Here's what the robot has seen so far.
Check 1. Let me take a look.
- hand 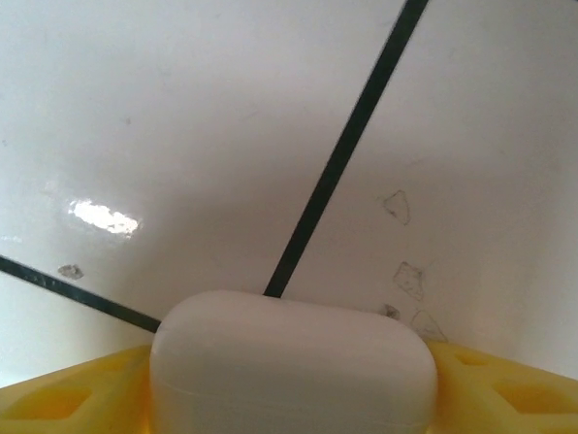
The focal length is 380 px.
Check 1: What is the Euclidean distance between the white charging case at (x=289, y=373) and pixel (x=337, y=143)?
4.5cm
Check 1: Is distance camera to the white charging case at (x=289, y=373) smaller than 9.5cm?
Yep
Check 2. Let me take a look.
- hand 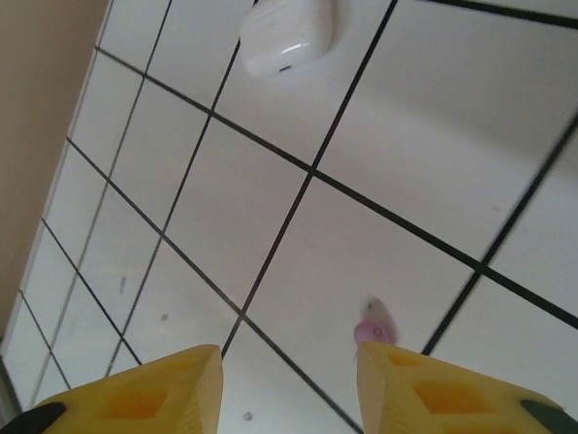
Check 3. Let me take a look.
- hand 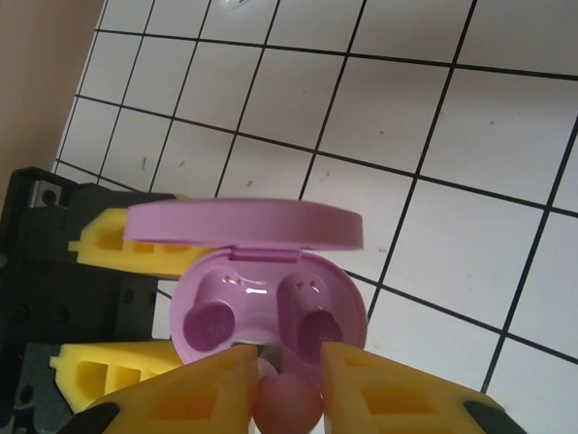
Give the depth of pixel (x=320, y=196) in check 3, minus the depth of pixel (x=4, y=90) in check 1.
29.6cm
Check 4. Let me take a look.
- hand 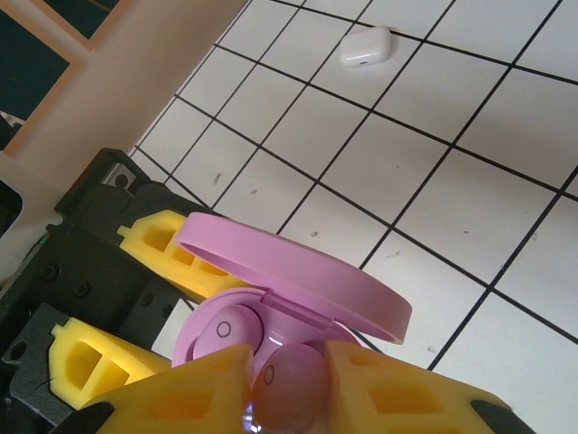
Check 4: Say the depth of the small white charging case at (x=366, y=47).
44.4cm
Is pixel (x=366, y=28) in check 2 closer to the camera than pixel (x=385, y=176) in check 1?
Nope
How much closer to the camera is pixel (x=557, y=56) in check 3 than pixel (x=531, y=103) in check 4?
6.0cm
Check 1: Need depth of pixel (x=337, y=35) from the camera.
7.2cm
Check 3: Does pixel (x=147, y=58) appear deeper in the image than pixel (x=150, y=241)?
Yep
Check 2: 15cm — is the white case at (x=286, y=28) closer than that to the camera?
Nope
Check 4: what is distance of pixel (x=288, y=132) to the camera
47.0cm
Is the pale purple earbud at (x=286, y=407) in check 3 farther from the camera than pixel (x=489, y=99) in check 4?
Nope
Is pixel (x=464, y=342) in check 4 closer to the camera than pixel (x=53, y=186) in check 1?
Nope
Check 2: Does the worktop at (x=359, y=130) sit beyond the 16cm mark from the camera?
Yep
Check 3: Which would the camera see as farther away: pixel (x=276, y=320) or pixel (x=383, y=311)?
Pixel (x=383, y=311)
